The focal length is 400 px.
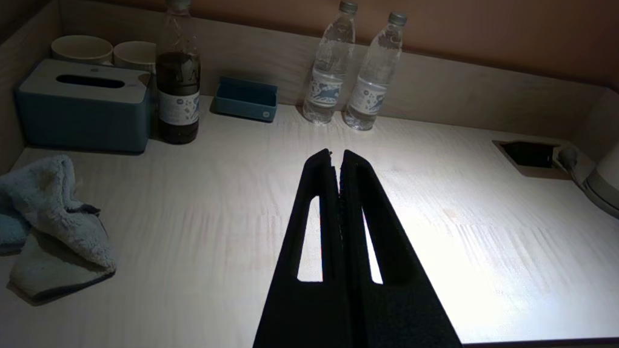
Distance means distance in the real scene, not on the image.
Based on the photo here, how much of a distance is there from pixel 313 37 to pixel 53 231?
20.95 inches

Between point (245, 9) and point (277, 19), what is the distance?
0.061 meters

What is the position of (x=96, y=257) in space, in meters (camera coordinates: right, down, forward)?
(-0.226, 0.089, 0.410)

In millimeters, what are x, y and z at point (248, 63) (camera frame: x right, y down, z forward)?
(-115, -207, 743)

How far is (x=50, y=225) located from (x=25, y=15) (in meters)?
0.330

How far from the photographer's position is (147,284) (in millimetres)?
427

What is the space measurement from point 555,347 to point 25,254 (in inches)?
25.02

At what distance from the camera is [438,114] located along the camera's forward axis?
0.898m

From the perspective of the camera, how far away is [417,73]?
0.818m

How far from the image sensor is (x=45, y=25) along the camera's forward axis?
1.876ft

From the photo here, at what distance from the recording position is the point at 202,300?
0.427 m

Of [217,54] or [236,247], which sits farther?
[217,54]

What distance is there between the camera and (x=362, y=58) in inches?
29.99

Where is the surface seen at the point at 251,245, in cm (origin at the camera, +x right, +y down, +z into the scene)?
(-7.4, 9.2, 50.4)

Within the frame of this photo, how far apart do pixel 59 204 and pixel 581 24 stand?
3.294 ft

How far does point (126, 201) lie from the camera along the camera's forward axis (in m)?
0.511

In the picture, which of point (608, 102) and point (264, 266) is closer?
point (264, 266)

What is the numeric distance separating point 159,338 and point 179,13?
1.313ft

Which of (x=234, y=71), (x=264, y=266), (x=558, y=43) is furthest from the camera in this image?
(x=558, y=43)

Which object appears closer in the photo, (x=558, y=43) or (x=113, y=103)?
(x=113, y=103)

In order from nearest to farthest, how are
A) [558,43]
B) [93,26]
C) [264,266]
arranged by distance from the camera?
1. [264,266]
2. [93,26]
3. [558,43]

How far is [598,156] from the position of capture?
94.1 centimetres

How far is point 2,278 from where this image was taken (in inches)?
15.45
